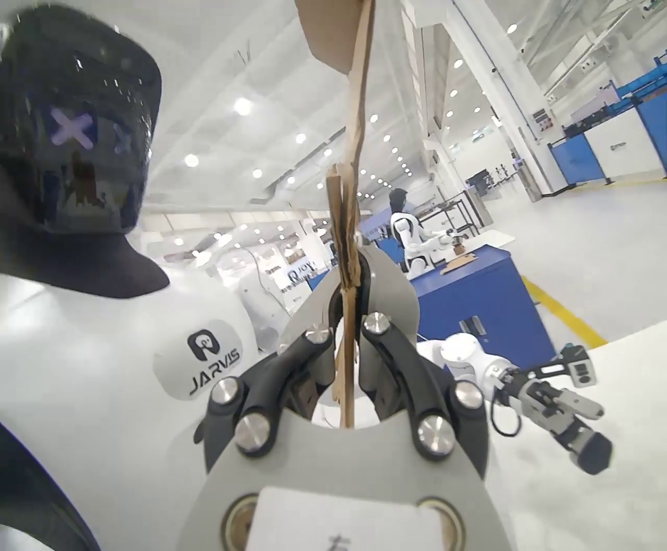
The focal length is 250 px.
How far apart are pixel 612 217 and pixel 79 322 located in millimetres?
4804

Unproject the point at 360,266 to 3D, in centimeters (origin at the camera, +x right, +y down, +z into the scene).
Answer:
(0.9, 0.0, 11.4)

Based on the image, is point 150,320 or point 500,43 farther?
point 500,43

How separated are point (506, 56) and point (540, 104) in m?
0.955

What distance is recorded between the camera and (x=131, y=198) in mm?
252

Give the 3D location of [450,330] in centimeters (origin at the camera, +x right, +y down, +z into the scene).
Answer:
(57.0, 33.9, 133.1)

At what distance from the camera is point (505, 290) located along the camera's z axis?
1.217 meters

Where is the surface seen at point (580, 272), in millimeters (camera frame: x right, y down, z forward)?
(2301, 60, 2390)

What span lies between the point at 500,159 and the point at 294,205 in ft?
16.872

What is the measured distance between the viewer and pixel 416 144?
6.275 metres

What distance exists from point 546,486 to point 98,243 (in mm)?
729

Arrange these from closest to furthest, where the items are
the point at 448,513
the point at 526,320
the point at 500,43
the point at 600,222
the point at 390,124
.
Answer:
the point at 448,513 → the point at 526,320 → the point at 600,222 → the point at 500,43 → the point at 390,124

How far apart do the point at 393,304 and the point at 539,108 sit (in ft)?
18.782

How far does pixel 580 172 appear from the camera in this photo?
4232mm

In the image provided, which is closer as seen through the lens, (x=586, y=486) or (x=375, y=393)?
(x=375, y=393)

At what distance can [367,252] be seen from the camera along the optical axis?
0.389ft

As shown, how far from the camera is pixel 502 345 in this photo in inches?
49.64

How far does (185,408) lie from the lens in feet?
0.661

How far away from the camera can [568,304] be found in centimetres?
203.8

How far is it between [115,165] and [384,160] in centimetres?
670.1

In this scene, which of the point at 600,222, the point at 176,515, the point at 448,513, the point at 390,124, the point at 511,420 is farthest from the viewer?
the point at 390,124

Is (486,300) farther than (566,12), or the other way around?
(566,12)

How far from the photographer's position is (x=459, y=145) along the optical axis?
6303mm
